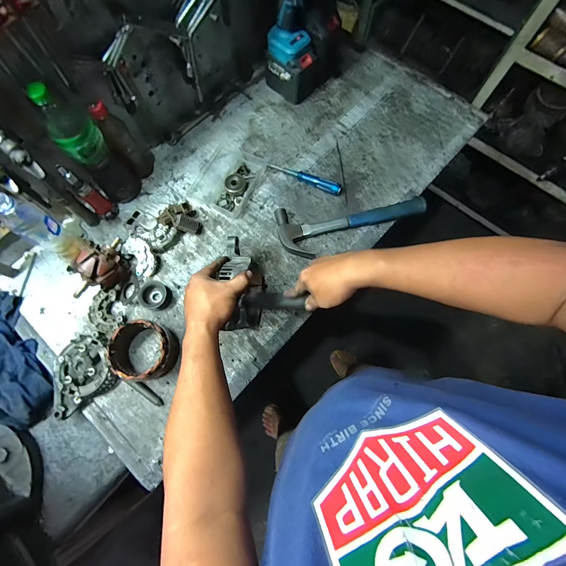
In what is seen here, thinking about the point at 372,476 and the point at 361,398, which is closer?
the point at 372,476

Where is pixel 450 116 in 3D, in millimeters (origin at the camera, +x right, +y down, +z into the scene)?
(428, -428, 778)

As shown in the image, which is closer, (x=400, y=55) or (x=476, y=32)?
(x=476, y=32)

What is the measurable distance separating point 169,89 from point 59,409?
0.727 metres

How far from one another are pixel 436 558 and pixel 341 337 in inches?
52.38

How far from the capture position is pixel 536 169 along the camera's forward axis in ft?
4.136

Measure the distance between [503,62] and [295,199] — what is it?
994 mm

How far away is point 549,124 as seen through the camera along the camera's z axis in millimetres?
1281

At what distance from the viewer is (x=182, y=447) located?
1.101ft

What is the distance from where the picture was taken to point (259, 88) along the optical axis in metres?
0.810

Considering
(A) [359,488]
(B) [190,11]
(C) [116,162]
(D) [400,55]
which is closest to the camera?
(A) [359,488]

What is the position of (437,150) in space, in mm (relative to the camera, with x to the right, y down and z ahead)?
(381, -328, 747)

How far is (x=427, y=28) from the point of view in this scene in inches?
55.13

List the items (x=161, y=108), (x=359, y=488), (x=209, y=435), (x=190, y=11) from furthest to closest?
1. (x=161, y=108)
2. (x=190, y=11)
3. (x=209, y=435)
4. (x=359, y=488)

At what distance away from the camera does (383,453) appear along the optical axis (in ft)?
0.915

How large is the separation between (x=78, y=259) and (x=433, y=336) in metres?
1.534

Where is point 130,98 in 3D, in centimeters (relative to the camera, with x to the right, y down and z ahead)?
(-30.5, -36.8, 58.3)

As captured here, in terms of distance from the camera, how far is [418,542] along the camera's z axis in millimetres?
205

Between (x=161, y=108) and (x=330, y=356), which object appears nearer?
(x=161, y=108)

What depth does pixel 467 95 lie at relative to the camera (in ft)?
4.915

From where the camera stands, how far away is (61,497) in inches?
21.45

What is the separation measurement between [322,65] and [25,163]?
2.218 feet

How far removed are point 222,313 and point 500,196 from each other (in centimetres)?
168.0
